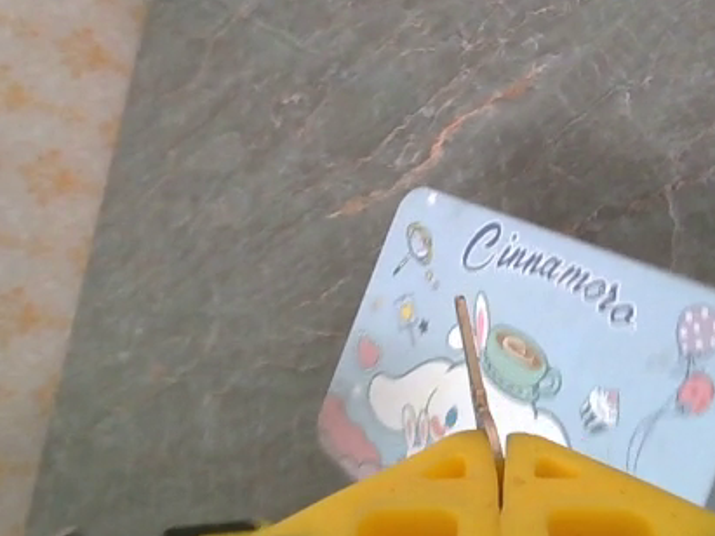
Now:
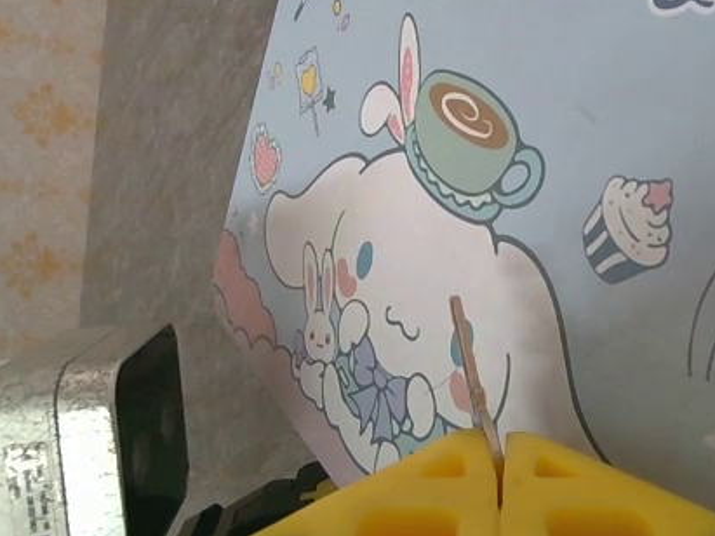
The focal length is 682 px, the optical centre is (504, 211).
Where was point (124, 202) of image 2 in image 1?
[140, 273]
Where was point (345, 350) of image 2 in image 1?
hidden
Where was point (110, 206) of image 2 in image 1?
[119, 273]
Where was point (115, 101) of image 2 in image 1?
[135, 179]
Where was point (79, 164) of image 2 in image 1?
[72, 225]
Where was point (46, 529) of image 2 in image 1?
hidden
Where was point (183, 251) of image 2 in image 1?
[222, 328]
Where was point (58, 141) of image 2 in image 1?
[56, 203]
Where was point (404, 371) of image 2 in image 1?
hidden
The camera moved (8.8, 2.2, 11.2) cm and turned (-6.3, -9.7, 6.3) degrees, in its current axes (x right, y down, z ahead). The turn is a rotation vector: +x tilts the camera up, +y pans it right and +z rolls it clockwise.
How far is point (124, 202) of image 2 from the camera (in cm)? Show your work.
In image 1: (140, 273)
Lens distortion: small
Without the rotation = (140, 273) rotated by (6.3, 9.7, -6.3) degrees = (283, 227)
Parallax in x = 283 - 124 = 159 px
Pixels from centre = 283 - 504 = -221 px
Depth = (focal length * move right - pixels from centre * move ahead) / parallax = (682 * 8.8 - (-221) * 11.2) / 159 = (6001.6 - (-2475.2)) / 159 = 8476.8 / 159 = 53.3 cm
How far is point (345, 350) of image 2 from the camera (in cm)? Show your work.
In image 1: hidden, so can't triangulate
Estimated depth ~ 14.6 cm
